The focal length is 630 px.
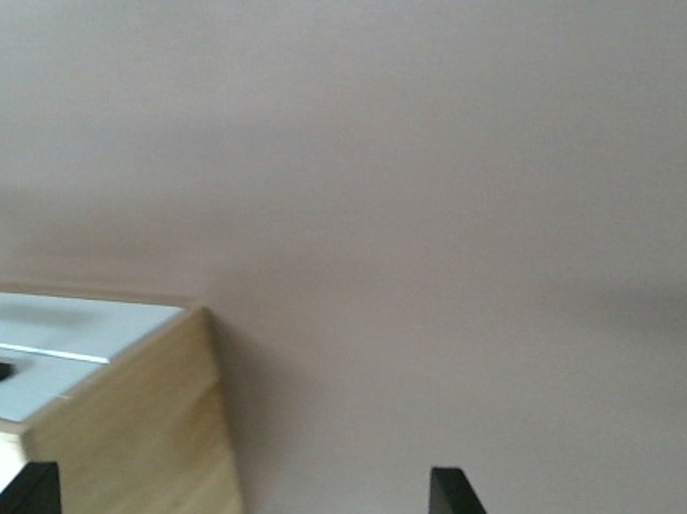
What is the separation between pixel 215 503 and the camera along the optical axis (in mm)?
567

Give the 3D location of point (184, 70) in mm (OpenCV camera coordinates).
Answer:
(-123, -144, 474)

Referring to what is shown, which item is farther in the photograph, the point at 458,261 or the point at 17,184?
the point at 17,184

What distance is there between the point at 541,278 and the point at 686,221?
8.9 centimetres

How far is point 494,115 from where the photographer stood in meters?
0.40

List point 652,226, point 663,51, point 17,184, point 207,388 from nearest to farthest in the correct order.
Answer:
1. point 663,51
2. point 652,226
3. point 207,388
4. point 17,184

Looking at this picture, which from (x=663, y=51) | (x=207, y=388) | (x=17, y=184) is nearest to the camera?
(x=663, y=51)

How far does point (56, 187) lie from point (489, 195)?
0.40 metres

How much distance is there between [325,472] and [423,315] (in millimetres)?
189

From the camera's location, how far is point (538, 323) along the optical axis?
43.4cm

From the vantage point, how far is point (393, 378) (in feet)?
1.62

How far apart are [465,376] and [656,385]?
123 millimetres

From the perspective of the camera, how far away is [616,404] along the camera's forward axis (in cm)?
43.3

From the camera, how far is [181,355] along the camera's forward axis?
0.51 meters

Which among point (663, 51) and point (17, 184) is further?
point (17, 184)

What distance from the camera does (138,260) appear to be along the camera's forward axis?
56.2 cm

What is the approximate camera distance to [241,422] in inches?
22.72

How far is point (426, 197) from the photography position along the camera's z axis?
43.4 centimetres

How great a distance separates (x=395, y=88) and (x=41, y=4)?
0.32 meters

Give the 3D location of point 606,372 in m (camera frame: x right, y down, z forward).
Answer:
(0.172, 0.076, 0.428)

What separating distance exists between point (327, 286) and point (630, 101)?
24.1cm

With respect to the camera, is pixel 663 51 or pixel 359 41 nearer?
pixel 663 51

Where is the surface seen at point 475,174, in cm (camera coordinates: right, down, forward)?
(8.5, -5.4, 41.6)
